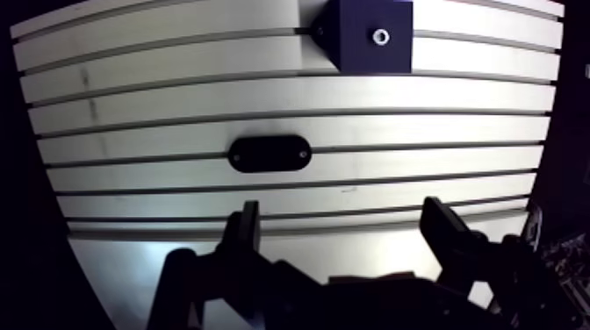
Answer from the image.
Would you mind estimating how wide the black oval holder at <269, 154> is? about 4.5 centimetres
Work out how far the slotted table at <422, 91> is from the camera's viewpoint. about 39.0 centimetres
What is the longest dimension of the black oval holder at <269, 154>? about 10.6 centimetres
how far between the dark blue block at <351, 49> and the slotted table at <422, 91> about 14.2 centimetres
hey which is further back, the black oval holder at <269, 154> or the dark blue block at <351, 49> the black oval holder
